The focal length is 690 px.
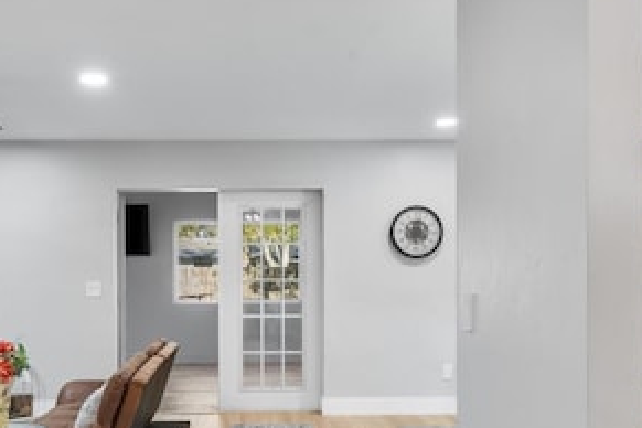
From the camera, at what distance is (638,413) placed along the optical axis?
59.1 inches

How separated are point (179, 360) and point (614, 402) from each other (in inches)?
355

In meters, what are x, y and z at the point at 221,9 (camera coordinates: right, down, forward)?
(-0.47, -0.93, 3.33)

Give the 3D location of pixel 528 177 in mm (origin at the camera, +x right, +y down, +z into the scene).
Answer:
(539, -87, 1878)

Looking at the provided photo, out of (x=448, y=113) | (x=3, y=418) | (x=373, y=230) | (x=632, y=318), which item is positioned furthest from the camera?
(x=373, y=230)

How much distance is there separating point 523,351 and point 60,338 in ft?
17.3

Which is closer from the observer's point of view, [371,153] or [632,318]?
[632,318]

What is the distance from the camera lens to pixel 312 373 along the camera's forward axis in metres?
6.46

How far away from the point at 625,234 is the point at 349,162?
502cm

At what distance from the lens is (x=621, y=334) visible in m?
1.51

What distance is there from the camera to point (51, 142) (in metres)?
6.34

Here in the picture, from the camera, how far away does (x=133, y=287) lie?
961 centimetres

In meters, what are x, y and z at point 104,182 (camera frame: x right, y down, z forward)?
(-2.01, -0.28, 6.35)

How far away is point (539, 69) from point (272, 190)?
15.8 feet

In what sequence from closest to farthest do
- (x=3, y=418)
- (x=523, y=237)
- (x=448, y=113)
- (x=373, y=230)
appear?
(x=523, y=237) < (x=3, y=418) < (x=448, y=113) < (x=373, y=230)

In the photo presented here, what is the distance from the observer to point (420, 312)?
21.1ft

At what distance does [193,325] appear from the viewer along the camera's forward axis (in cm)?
976

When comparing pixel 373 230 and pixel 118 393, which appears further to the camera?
pixel 373 230

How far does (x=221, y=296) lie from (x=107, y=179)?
4.95ft

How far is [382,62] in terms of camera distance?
4.17 m

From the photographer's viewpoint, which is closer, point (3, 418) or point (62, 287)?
point (3, 418)

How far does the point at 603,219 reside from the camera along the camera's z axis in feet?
5.03

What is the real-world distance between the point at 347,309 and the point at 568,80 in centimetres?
489
